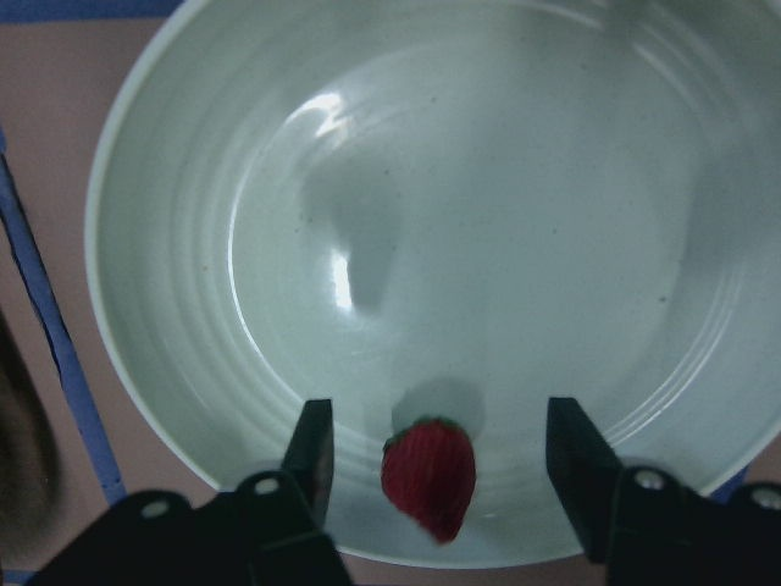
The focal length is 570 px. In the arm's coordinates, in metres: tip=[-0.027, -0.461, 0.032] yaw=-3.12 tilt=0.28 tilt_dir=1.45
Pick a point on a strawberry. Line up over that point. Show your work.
Strawberry: pixel (430, 458)
Where the gripper would land: (440, 369)
Gap right in the image ≈ -0.003 m
Gap up in the image ≈ -0.024 m
Image right, in the arm's axes = (cos(yaw), sin(yaw)) = (cos(-3.12), sin(-3.12)) = (-1.000, -0.022)
Image up, in the arm's axes = (-sin(yaw), cos(yaw)) = (0.022, -1.000)
Move = gap right * image right + gap up * image up = -0.003 * (-1.000, -0.022) + (-0.024) * (0.022, -1.000) = (0.002, 0.024) m
Goal = tip + move = (-0.027, -0.461) + (0.002, 0.024) = (-0.025, -0.437) m
Length of the move = sqrt(0.002^2 + 0.024^2) = 0.024 m
Lined up before the move (within 0.02 m)? 0.024 >= 0.02, so no
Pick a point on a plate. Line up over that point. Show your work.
Plate: pixel (465, 210)
Where the gripper would land: (440, 369)
Gap right in the image ≈ 0.006 m
Gap up in the image ≈ 0.055 m
Image right, in the arm's axes = (cos(yaw), sin(yaw)) = (cos(-3.12), sin(-3.12)) = (-1.000, -0.022)
Image up, in the arm's axes = (-sin(yaw), cos(yaw)) = (0.022, -1.000)
Move = gap right * image right + gap up * image up = 0.006 * (-1.000, -0.022) + 0.055 * (0.022, -1.000) = (-0.005, -0.055) m
Goal = tip + move = (-0.027, -0.461) + (-0.005, -0.055) = (-0.032, -0.516) m
Length of the move = sqrt((-0.005)^2 + (-0.055)^2) = 0.055 m
Lined up before the move (within 0.02 m)? 0.055 >= 0.02, so no
